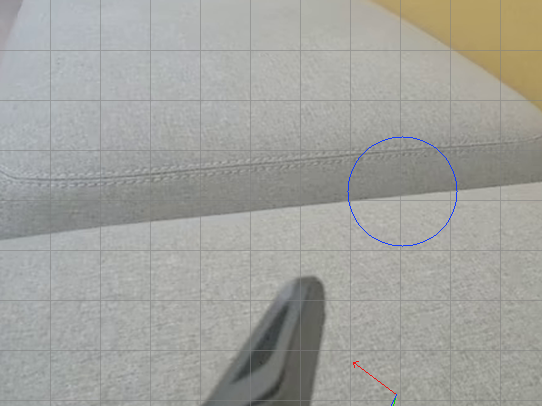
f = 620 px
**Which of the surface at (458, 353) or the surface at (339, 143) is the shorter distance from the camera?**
the surface at (458, 353)

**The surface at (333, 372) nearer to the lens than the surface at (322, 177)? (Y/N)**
Y

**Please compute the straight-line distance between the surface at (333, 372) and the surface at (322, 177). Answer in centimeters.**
31.0 centimetres

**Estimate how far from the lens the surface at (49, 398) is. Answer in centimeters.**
23.8 centimetres

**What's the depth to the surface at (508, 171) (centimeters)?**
57.1 centimetres

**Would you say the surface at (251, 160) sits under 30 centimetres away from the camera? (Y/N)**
N

